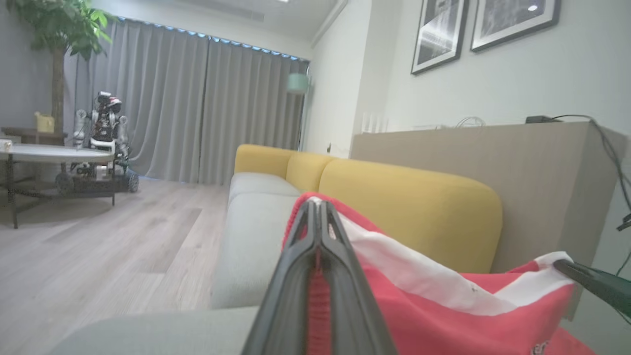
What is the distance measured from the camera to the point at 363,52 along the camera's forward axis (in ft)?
6.603

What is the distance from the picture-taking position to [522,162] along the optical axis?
0.792 m

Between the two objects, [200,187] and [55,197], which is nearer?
[55,197]

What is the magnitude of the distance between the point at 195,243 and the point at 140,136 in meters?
2.651

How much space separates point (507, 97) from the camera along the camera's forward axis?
1.144m

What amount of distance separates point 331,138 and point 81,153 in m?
2.064

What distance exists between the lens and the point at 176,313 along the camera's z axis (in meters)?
0.440

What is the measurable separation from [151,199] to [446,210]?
2.650 m

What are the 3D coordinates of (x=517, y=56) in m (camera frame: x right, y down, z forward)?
(0.967, -0.634, 1.110)

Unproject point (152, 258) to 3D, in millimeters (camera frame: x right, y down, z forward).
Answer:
(-901, 388, 1301)

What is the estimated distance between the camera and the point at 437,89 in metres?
1.593

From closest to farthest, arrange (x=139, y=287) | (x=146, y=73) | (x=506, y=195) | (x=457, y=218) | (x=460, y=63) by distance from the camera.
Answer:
(x=457, y=218), (x=506, y=195), (x=139, y=287), (x=460, y=63), (x=146, y=73)

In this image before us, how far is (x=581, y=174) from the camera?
2.159 feet

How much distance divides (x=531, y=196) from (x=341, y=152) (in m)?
1.605

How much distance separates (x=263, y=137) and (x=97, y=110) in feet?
6.609

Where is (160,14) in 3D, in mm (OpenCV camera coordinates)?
(-2080, -2343, 3111)

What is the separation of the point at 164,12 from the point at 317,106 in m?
2.428

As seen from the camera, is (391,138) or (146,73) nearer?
(391,138)

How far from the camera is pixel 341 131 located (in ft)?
7.445

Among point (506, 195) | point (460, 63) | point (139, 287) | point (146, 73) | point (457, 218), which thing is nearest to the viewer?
point (457, 218)

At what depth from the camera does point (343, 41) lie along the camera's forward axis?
2470 millimetres

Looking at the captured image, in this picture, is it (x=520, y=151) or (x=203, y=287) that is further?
(x=203, y=287)

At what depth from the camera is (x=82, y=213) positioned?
175.9 centimetres
